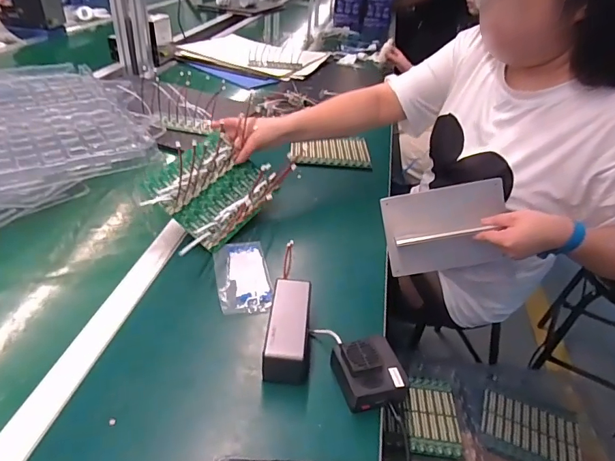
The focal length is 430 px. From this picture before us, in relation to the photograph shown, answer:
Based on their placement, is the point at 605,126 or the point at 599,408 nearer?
the point at 605,126

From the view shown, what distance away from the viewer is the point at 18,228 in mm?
742

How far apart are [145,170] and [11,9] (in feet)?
3.90

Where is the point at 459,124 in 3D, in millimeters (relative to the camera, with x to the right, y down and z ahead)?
(279, -194, 785)

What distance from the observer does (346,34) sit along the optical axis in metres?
1.93

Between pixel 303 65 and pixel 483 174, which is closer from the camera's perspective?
pixel 483 174

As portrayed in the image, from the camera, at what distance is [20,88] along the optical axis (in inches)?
37.36

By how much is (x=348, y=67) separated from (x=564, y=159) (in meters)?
1.05

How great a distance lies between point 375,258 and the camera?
0.69m

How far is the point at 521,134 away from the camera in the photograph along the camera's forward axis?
27.31 inches

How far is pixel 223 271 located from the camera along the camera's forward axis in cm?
66.6

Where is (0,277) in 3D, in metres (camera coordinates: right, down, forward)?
(-0.527, 0.081, 0.737)

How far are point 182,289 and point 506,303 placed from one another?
2.119 feet

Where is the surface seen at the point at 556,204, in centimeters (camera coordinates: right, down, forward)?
(39.3, -4.2, 67.9)

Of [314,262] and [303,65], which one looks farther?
[303,65]

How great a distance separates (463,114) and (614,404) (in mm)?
977

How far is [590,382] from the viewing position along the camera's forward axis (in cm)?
123.1

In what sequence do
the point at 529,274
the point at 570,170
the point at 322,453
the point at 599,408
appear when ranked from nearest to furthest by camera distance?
the point at 322,453, the point at 570,170, the point at 529,274, the point at 599,408

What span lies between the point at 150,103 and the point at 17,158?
36.8cm

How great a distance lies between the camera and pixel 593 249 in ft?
2.30

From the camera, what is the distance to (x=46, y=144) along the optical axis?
76.6 centimetres

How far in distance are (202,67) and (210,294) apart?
1.04m

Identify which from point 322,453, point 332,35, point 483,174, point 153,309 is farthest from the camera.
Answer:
point 332,35
